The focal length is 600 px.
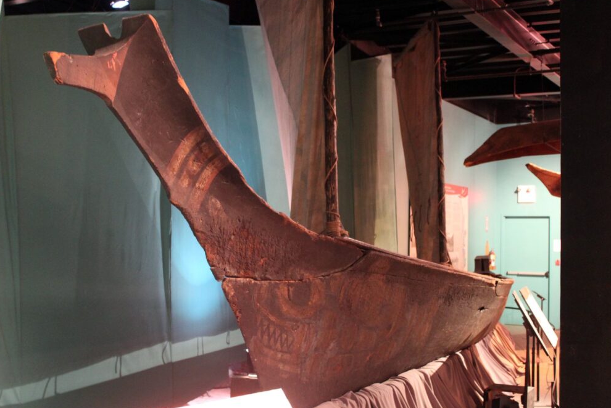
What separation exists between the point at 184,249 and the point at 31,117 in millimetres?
1364

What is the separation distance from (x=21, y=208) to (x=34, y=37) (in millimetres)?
1083

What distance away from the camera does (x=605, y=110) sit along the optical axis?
1422mm

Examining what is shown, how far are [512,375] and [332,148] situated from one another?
2803 mm

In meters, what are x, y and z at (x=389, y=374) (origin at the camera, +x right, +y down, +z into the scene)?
(0.46, 0.94, 3.33)

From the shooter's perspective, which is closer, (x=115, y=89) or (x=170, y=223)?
(x=115, y=89)

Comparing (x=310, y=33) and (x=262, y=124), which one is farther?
(x=262, y=124)

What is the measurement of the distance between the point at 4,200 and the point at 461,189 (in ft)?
20.5

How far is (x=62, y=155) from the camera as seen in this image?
12.6 ft

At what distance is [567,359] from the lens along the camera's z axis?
1.46 meters

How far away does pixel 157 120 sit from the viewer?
201cm

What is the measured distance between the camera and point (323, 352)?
2738mm

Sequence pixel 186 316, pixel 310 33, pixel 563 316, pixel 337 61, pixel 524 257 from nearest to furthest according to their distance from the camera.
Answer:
pixel 563 316, pixel 310 33, pixel 186 316, pixel 337 61, pixel 524 257

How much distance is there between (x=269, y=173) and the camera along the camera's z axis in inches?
208

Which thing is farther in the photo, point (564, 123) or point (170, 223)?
point (170, 223)

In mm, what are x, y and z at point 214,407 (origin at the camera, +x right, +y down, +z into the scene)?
(-219, 491, 1459)

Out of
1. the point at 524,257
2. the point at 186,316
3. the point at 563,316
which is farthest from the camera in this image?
the point at 524,257

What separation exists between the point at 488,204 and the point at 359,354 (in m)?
6.90

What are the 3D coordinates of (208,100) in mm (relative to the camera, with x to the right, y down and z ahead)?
(-743, -788, 4624)

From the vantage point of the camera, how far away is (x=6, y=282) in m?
3.49

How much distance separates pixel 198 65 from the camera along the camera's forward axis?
4.56 meters

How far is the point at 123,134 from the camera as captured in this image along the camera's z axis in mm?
4121

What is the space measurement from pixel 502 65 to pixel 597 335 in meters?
7.27
